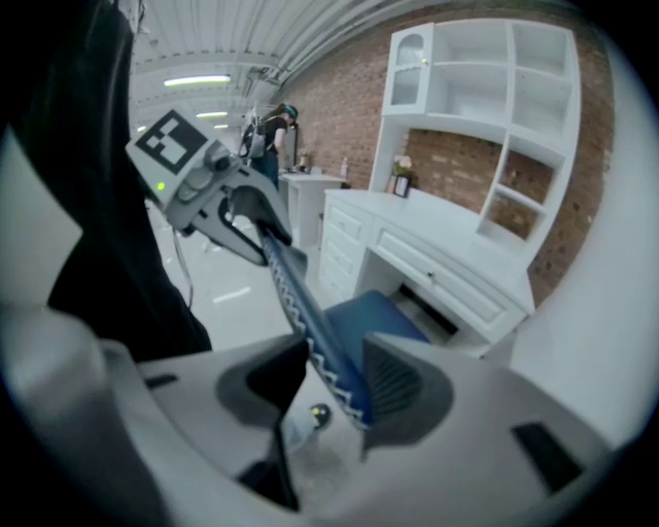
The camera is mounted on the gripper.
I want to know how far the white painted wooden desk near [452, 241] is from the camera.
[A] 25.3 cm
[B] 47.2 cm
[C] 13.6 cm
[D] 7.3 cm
[B]
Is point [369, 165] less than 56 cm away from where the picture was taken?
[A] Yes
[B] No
[B]
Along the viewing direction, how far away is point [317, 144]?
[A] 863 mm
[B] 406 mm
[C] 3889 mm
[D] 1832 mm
[D]
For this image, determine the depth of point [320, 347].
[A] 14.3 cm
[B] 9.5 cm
[B]
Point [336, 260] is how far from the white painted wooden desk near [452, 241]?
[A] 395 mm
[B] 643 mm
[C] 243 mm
[B]
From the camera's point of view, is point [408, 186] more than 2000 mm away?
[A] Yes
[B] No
[B]
